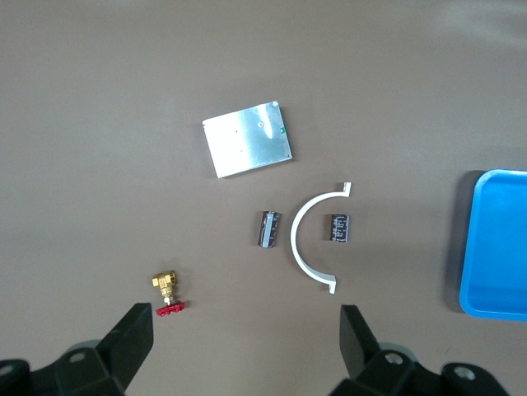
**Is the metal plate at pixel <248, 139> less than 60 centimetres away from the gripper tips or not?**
yes

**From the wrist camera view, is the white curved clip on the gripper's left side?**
no

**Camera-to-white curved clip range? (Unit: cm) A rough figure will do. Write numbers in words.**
fifty-seven centimetres

